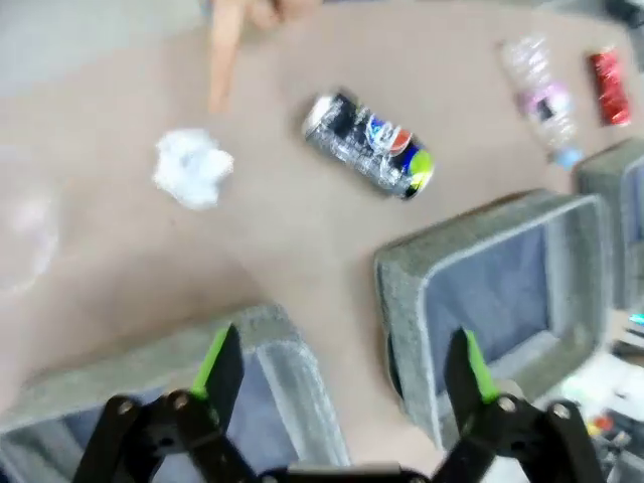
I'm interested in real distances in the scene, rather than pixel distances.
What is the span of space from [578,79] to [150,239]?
0.606 m

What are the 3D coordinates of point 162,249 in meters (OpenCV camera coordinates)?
(-0.137, 0.002, 0.285)

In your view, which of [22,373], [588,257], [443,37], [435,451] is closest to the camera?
[22,373]

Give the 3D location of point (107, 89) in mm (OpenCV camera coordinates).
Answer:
(-187, -135, 252)

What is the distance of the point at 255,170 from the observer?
0.302m

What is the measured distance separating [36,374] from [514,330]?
544 millimetres

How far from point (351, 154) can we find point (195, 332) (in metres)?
0.192

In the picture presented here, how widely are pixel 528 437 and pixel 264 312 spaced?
0.236 m

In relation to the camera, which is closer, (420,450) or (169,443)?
(169,443)

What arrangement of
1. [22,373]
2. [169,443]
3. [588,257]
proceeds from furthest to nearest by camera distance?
1. [588,257]
2. [22,373]
3. [169,443]

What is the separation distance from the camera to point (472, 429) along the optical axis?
0.083 m

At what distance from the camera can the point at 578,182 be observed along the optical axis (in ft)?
1.408

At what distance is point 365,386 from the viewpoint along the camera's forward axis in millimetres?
362

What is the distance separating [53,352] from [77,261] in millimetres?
94

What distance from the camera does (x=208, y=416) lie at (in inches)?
3.47

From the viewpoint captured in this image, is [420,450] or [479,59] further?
[420,450]

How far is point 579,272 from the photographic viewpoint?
0.400 m

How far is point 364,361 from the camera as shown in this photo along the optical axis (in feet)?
1.169

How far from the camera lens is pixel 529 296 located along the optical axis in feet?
1.368

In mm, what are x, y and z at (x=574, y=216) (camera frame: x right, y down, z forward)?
(313, -38, 386)

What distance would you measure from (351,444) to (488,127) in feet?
1.279

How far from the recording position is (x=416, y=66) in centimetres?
33.7

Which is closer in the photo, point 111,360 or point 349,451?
point 111,360
